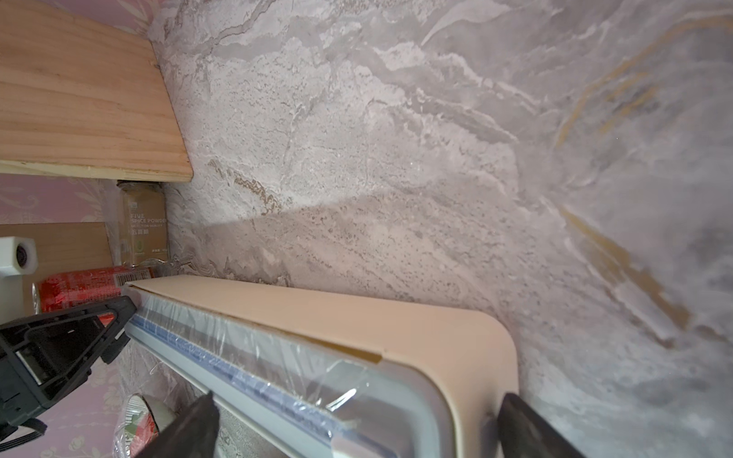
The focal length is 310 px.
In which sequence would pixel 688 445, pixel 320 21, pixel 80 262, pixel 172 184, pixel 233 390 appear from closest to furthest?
pixel 688 445
pixel 233 390
pixel 320 21
pixel 172 184
pixel 80 262

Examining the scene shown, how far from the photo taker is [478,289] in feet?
0.455

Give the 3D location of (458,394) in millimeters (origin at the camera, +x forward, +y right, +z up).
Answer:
(81, 24, -41)

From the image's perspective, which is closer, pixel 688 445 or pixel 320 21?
pixel 688 445

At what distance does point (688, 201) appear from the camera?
9.9 cm

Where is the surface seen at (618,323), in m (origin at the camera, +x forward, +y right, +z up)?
(0.110, 0.087, -0.031)

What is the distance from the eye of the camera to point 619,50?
0.108m

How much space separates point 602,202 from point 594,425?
7.6cm

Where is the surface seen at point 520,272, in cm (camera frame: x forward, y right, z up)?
(12.8, 6.3, -1.7)

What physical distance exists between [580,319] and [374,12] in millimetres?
167

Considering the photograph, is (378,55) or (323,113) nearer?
(378,55)

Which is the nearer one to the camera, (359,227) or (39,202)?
(359,227)

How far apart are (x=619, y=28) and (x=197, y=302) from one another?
23.3cm

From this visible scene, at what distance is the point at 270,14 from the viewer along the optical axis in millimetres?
224

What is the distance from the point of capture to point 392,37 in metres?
0.161

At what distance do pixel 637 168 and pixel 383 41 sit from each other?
124 mm

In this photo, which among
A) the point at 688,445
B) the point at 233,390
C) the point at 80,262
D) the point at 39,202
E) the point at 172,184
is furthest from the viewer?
the point at 39,202

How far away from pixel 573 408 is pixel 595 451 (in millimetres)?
15

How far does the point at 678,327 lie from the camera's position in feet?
0.330

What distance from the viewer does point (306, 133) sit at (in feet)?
0.673

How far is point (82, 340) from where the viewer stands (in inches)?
9.72

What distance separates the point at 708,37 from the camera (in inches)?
3.76
